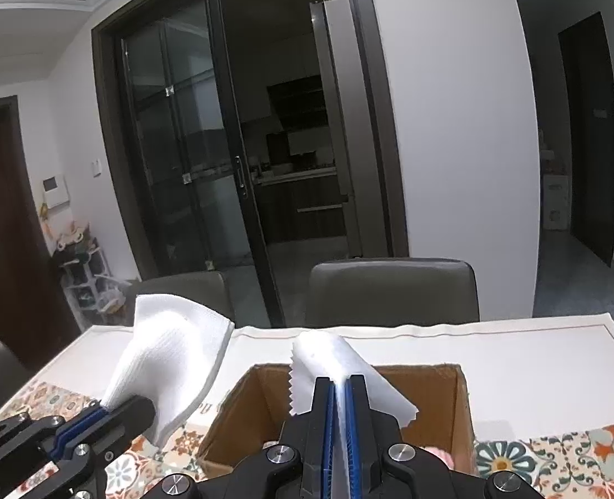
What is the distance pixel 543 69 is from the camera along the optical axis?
96.00 inches

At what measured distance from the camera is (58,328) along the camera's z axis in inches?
69.05

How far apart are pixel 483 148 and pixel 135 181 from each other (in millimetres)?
1801

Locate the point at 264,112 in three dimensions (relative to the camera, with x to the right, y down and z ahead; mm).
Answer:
(-469, -1469, 3445)

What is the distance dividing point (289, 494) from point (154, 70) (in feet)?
6.589

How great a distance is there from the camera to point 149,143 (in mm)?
1719

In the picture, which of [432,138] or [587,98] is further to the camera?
[587,98]

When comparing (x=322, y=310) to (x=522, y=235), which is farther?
(x=522, y=235)

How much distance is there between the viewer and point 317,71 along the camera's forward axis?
3.131 m

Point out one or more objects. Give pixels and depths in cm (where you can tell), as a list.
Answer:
- tile-patterned runner (610, 474)
- box (248, 402): 34.2 cm

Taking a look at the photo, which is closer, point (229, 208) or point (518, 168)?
point (518, 168)

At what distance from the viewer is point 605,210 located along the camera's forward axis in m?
1.994

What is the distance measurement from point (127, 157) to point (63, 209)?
2.161ft

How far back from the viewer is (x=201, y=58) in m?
1.469

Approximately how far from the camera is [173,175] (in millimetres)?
1748

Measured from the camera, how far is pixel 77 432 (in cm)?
11.6

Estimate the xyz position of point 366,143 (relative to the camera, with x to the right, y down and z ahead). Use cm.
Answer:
(25.2, -46.9, 144.0)

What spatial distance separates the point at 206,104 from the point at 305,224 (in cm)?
208.6
